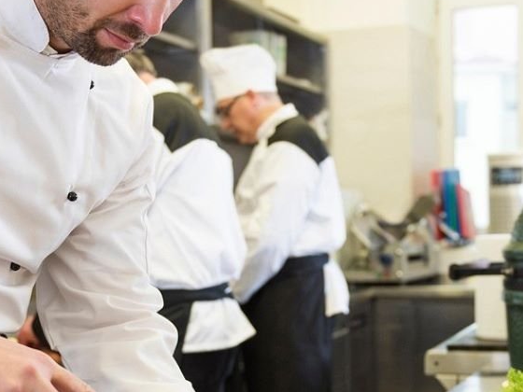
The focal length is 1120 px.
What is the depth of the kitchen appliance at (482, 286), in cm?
306.4
